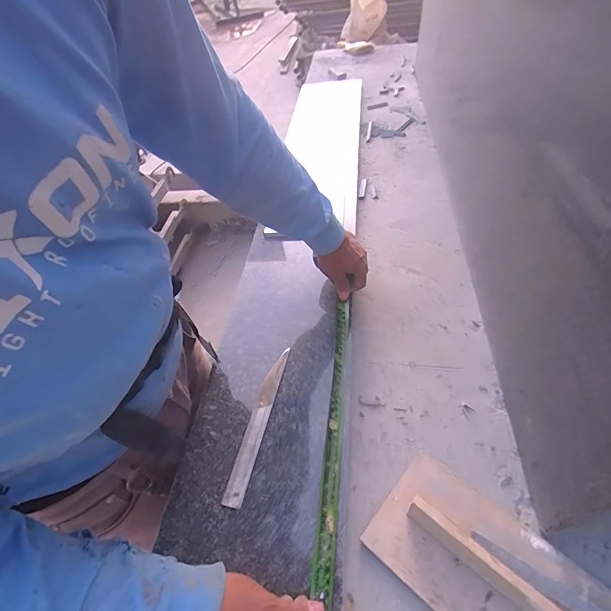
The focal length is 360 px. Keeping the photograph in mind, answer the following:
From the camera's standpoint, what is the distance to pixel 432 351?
56.9cm

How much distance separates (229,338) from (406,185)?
57.9cm

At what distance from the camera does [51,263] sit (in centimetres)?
21.0

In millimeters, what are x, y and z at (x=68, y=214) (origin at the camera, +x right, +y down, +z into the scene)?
(-136, -52, 205)

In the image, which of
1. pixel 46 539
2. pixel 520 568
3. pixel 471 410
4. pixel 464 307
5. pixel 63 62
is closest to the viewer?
pixel 63 62

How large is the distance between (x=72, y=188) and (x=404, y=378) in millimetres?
476

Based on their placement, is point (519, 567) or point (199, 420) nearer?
point (519, 567)

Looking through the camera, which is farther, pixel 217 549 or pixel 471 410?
pixel 471 410

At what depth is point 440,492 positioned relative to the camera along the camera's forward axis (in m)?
0.42

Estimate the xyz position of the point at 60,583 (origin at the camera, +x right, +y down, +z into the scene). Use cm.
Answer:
(-18.5, 21.0, 27.0)

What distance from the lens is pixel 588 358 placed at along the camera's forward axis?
1.101ft

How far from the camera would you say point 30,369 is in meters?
0.20

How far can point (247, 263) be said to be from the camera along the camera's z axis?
728 mm

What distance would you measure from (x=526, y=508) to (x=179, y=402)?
45.2 centimetres

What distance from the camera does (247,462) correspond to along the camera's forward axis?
456mm

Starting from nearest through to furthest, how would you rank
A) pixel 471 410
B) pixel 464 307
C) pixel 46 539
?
pixel 46 539 → pixel 471 410 → pixel 464 307

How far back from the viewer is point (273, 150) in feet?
1.38

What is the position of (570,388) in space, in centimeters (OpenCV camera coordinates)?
(26.4, 8.2, 35.6)

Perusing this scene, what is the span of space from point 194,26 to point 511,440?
570 mm

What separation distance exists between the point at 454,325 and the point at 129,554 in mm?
527

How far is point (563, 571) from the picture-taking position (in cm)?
36.6

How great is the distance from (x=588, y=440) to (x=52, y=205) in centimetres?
45.2

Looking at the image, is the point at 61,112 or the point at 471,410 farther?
the point at 471,410
